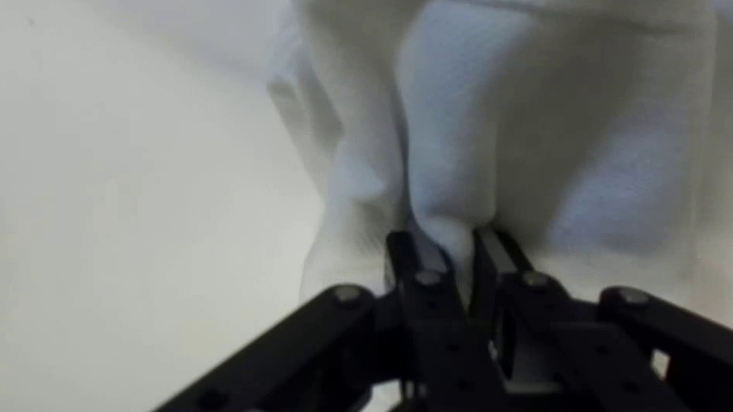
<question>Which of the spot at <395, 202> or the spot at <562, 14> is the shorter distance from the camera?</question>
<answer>spot at <562, 14></answer>
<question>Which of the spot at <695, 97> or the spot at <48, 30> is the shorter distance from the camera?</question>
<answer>spot at <695, 97></answer>
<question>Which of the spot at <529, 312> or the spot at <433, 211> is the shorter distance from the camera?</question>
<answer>spot at <529, 312></answer>
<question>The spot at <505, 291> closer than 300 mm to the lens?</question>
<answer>yes</answer>
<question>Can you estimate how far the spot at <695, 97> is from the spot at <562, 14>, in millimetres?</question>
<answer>45</answer>
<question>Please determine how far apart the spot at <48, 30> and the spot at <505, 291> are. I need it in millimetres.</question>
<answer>167</answer>
